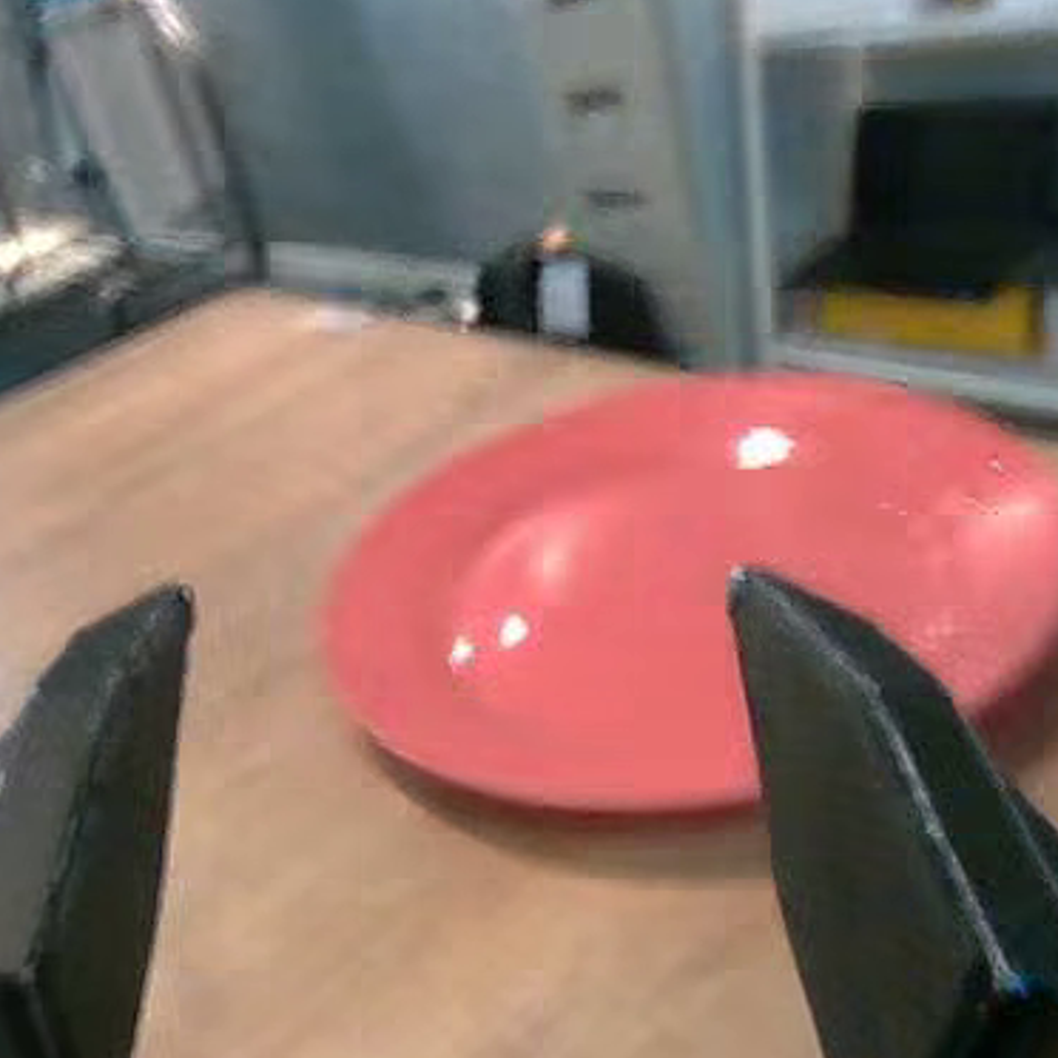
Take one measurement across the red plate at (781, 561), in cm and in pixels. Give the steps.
True span ≈ 21.5 cm
Opposite edges: (355, 716), (1045, 466)
Apparent span = sqrt((1045 - 355)^2 + (716 - 466)^2) = 734 px
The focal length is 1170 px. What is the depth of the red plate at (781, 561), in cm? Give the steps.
Depth = focal length * true span / apparent span = 1170 * 21.5 / 734 = 34.3 cm
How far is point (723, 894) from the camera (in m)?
0.255
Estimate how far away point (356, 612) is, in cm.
37.3
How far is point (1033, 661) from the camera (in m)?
0.285
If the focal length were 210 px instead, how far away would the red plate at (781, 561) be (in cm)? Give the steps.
Depth = focal length * true span / apparent span = 210 * 21.5 / 734 = 6.2 cm
